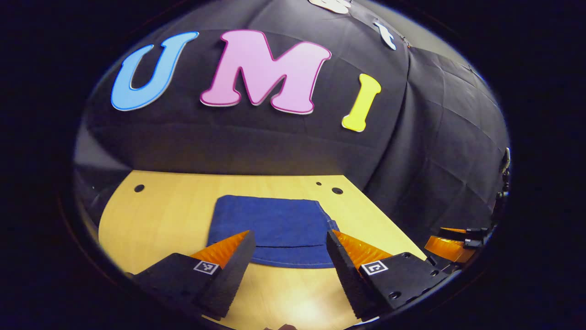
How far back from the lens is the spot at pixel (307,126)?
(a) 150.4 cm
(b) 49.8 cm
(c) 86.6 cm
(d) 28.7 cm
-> b
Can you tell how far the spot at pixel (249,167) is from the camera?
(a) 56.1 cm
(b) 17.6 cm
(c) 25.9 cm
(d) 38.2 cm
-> a
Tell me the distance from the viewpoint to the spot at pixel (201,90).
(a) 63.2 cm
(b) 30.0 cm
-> b
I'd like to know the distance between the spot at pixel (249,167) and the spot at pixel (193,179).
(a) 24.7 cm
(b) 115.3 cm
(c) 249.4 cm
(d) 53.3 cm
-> a
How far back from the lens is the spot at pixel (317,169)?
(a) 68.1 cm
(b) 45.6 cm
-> a
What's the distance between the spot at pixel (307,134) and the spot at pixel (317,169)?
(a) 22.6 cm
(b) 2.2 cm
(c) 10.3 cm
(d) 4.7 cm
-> a
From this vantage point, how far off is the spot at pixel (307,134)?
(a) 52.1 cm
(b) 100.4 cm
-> a
